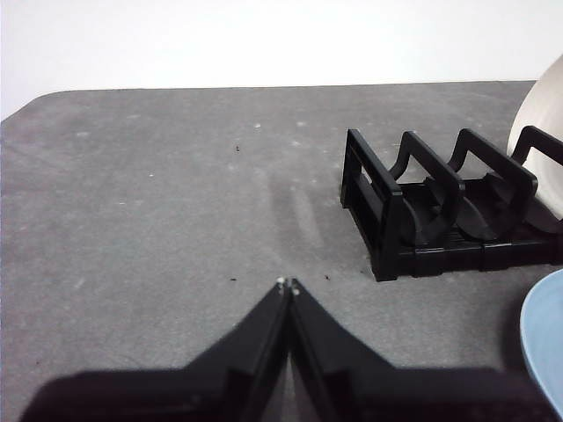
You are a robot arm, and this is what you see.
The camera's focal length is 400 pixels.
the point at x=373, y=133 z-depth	57 centimeters
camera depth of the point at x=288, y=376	24 centimeters
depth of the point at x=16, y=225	37 centimeters
